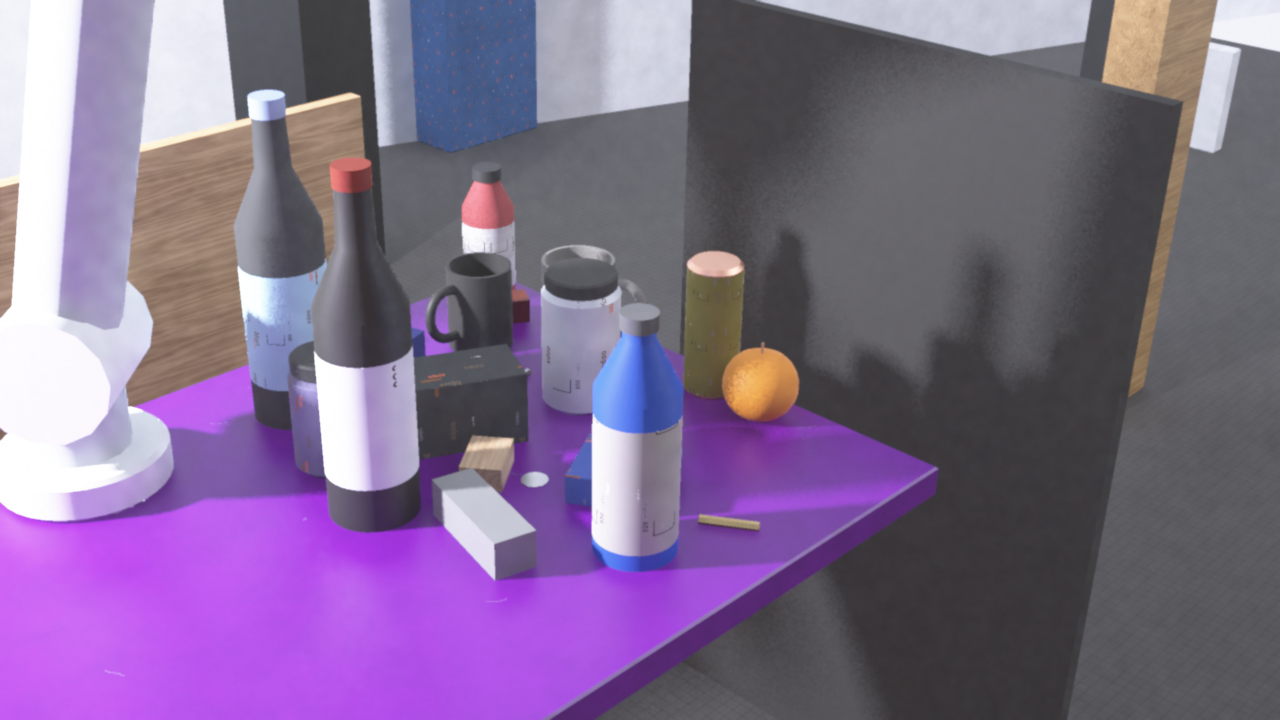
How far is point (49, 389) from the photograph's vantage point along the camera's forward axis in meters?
1.185

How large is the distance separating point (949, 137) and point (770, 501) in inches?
20.92

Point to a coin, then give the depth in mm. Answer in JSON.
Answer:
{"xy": [534, 480], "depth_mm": 1297}

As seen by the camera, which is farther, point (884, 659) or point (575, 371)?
point (884, 659)

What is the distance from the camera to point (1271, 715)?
214.1 cm

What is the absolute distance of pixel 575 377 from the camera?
1.379 meters

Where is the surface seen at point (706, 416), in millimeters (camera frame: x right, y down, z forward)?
(62, 53, 1408)

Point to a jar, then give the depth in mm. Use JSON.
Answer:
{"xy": [577, 330], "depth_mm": 1357}

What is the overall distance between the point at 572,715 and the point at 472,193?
0.687 metres

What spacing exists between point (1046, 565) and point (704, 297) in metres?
0.582

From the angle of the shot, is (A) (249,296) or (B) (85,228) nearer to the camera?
(B) (85,228)

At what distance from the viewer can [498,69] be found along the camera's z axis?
4.213 meters

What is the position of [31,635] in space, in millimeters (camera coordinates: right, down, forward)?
(-442, 200, 1098)

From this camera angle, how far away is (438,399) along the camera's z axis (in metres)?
1.308

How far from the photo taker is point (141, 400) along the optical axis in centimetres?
170.2

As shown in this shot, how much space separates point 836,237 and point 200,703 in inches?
38.32

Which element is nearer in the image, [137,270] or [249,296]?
[249,296]

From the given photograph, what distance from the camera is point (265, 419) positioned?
1373mm

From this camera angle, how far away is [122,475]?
1.233 meters
